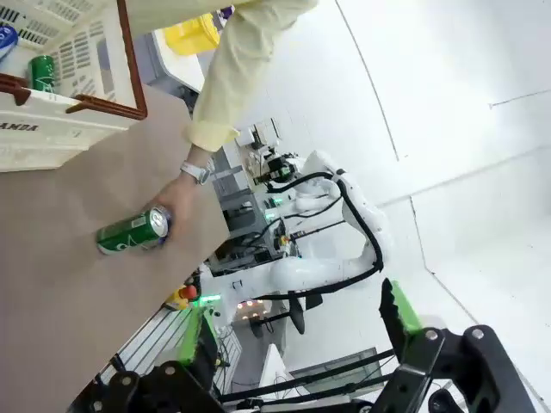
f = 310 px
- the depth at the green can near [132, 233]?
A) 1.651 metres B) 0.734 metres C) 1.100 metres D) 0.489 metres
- D
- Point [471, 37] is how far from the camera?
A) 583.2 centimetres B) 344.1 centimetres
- B
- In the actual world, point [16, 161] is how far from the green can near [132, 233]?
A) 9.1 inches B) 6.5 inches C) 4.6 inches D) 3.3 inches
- A
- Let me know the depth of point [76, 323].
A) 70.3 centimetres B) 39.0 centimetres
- B
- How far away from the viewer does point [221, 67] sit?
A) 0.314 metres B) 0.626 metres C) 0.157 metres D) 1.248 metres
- B
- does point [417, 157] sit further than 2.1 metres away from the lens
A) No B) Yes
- B
